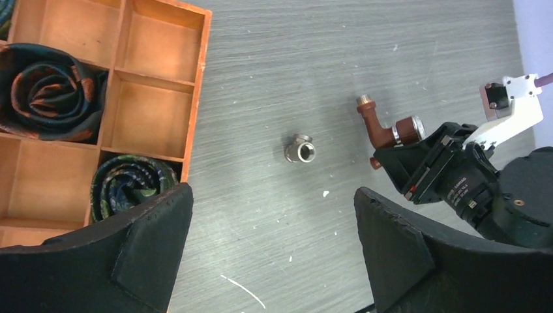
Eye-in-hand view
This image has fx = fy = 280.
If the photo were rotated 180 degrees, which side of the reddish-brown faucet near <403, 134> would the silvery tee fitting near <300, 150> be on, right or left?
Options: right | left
right
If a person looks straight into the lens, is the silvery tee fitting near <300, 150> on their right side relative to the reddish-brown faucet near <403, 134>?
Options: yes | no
yes
